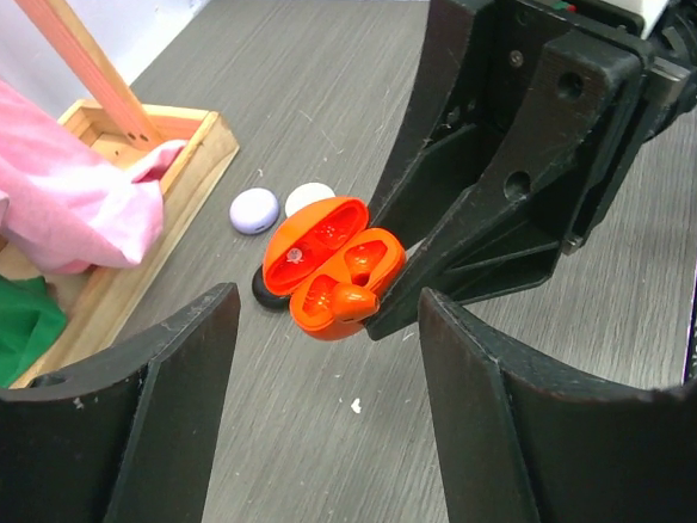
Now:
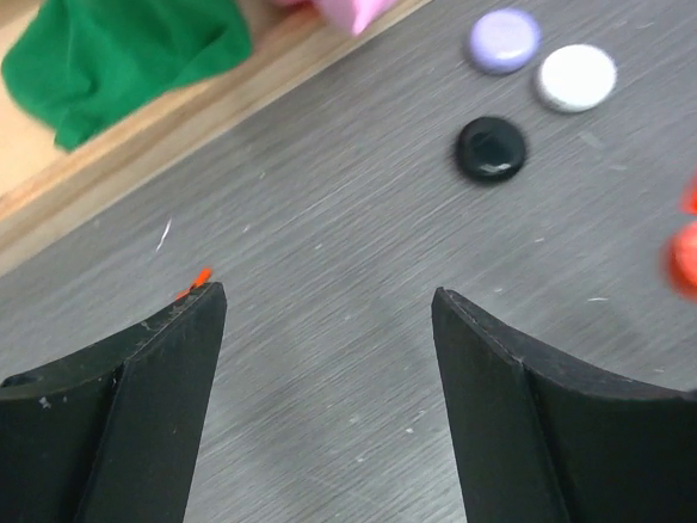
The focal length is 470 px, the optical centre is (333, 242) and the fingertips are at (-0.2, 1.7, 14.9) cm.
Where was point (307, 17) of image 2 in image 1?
[102, 271]
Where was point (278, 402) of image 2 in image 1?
out of view
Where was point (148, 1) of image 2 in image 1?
out of view
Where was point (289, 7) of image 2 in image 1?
[85, 272]
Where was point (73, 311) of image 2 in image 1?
out of view
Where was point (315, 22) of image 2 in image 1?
[109, 271]
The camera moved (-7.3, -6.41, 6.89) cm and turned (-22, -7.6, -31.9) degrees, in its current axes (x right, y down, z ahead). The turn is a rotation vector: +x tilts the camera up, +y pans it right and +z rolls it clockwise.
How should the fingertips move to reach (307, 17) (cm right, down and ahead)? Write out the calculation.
Same point in image 1: (102, 271)
Lens distortion: small
Without the rotation = (102, 271) rotated by (22, 7.6, 31.9) degrees = (225, -22)
Parallax in x = 225 − 307 = -82 px
Pixels from centre = 225 − 333 = -108 px
Depth = (focal length × move right − pixels from centre × move ahead) ÷ parallax = (470 × (-7.3) − (-108) × 6.89) ÷ (-82) = (-3431 − (-744.12)) ÷ (-82) = -2686.88 ÷ (-82) = 32.8 cm
Right of the camera = (x − centre x) × depth ÷ focal length = (307 − 333) × 32.8 ÷ 470 = -1.8 cm
Down from the camera = (y − centre y) × depth ÷ focal length = (17 − 242) × 32.8 ÷ 470 = -15.7 cm
Offset = (right, down, depth) − fingertips = (-1.8, -15.7, 32.8) − (-0.2, 1.7, 14.9) = (-1.6, -17.4, 17.9) cm
Between the fingers? no
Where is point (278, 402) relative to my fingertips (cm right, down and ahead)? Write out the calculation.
Same point in image 1: out of view, so can't triangulate
Estimated depth ≈ 29.3 cm
Right of the camera = (x − centre x) × depth ÷ focal length = (278 − 333) × 29.3 ÷ 470 = -3.4 cm
Down from the camera = (y − centre y) × depth ÷ focal length = (402 − 242) × 29.3 ÷ 470 = 10.0 cm
Offset = (right, down, depth) − fingertips = (-3.4, 10.0, 29.3) − (-0.2, 1.7, 14.9) = (-3.2, 8.3, 14.4) cm
Between the fingers? no
